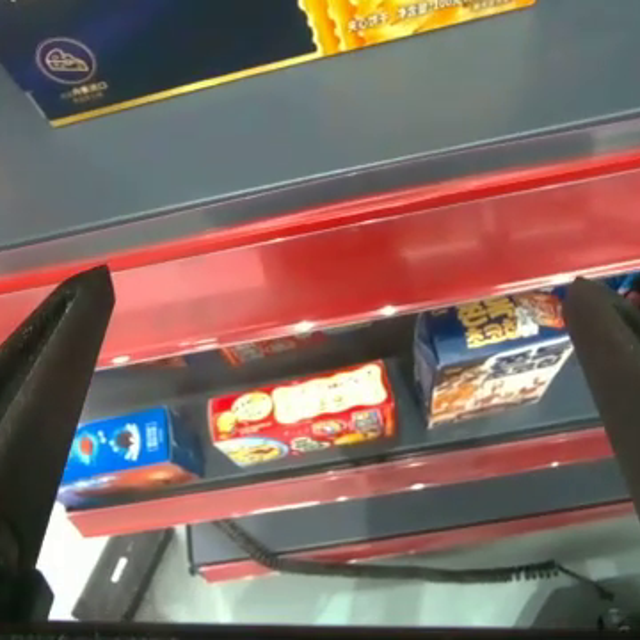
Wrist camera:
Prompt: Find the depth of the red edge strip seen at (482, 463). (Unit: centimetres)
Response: 51.6cm

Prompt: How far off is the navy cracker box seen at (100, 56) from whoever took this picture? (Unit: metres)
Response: 0.164m

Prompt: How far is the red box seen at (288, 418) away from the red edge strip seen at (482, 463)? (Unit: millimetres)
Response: 191mm

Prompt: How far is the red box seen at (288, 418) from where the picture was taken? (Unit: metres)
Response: 0.451m

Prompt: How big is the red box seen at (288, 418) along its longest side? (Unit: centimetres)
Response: 14.4cm

